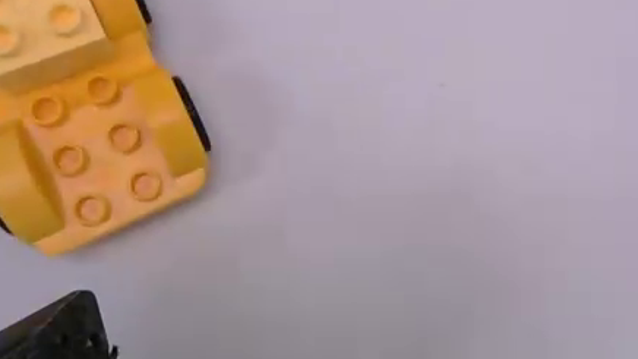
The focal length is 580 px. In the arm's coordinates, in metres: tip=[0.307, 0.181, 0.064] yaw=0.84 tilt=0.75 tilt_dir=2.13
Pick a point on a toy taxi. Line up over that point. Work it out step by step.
Toy taxi: pixel (59, 82)
Where the gripper would land: (309, 294)
Offset right in the picture ≈ -0.079 m
Offset up in the picture ≈ 0.062 m
Picture right, in the arm's axes = (cos(yaw), sin(yaw)) = (cos(0.84), sin(0.84)) = (0.667, 0.745)
Picture up, in the arm's axes = (-sin(yaw), cos(yaw)) = (-0.745, 0.667)
Move = offset right × picture right + offset up × picture up = -0.079 × (0.667, 0.745) + 0.062 × (-0.745, 0.667) = (-0.099, -0.018) m
Goal = tip + move = (0.307, 0.181) + (-0.099, -0.018) = (0.208, 0.163) m
Distance to move = √((-0.099)² + (-0.018)²) = 0.101 m
Lined up before the move (within 0.02 m)? 0.101 ≥ 0.02, so no
